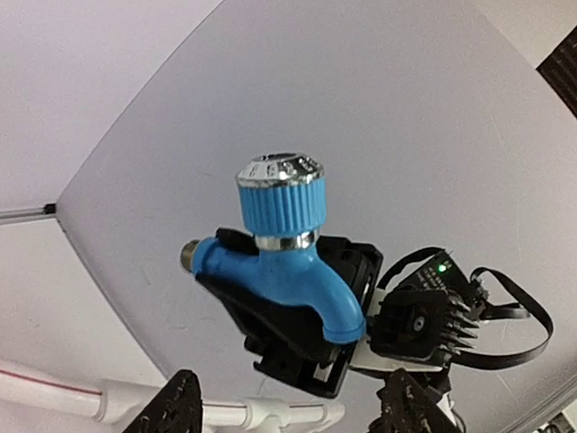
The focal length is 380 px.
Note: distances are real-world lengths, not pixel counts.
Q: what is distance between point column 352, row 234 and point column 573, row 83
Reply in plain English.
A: Point column 352, row 234 and point column 573, row 83 are 2.170 m apart.
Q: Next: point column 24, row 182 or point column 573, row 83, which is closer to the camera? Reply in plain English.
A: Comparing point column 24, row 182 with point column 573, row 83, the nearer to the camera is point column 24, row 182.
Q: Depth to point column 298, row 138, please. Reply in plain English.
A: In this image, the depth of point column 298, row 138 is roughly 0.686 m.
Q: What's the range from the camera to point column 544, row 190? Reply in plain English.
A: Point column 544, row 190 sits 0.578 m from the camera.
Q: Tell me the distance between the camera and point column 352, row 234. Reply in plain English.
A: In this image, the depth of point column 352, row 234 is roughly 0.678 m.
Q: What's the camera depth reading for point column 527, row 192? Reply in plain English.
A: The estimated depth of point column 527, row 192 from the camera is 0.588 m.
